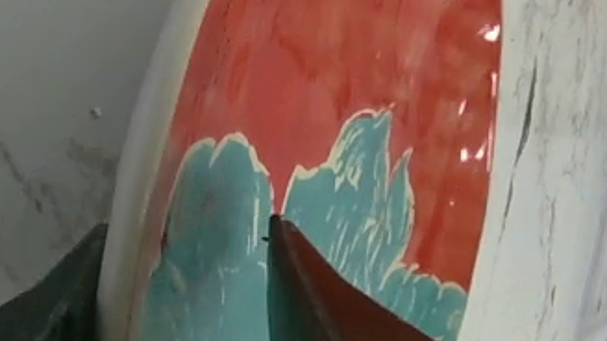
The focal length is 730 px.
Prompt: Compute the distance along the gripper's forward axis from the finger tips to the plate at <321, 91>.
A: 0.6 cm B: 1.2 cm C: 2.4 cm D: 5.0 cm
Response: D

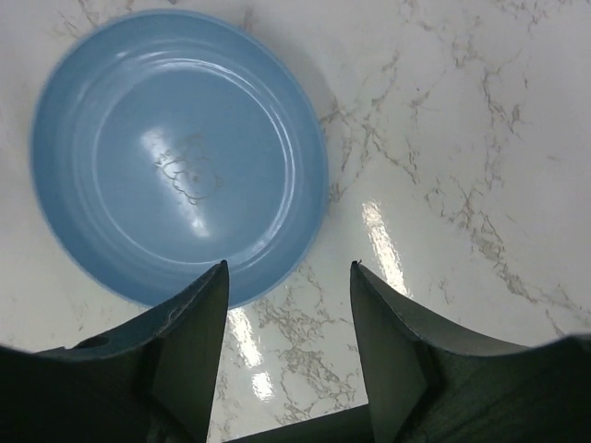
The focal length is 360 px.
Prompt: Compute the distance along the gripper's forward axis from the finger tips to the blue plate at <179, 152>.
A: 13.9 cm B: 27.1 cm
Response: A

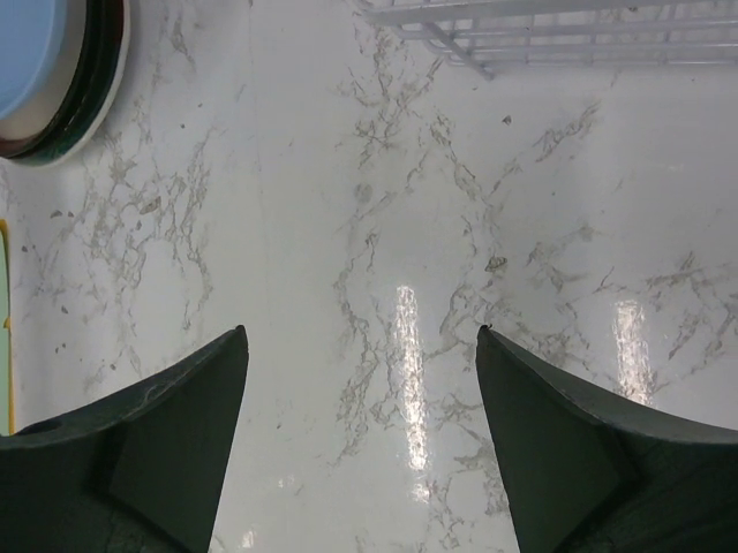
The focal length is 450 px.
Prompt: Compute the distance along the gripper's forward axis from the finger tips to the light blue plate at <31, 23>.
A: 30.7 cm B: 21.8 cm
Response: A

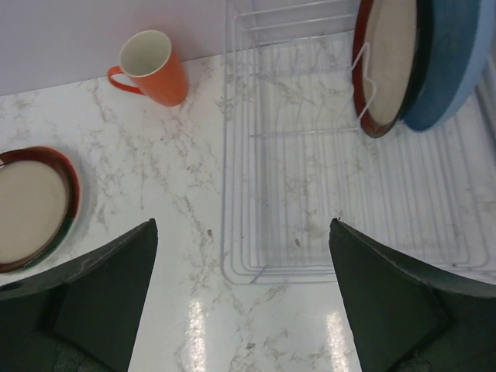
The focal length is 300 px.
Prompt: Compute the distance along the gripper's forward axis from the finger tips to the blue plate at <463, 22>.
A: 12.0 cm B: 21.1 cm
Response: B

